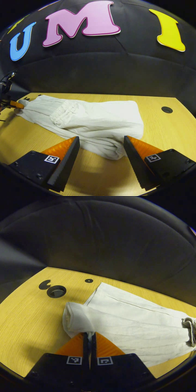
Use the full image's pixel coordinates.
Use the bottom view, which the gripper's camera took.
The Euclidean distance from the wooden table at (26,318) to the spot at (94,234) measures 26.6 centimetres.
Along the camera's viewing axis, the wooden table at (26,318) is 13.4 centimetres out.
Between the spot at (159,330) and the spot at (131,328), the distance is 9.0 centimetres.
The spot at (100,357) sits 6.4 centimetres from the camera.
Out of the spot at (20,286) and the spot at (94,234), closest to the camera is the spot at (94,234).
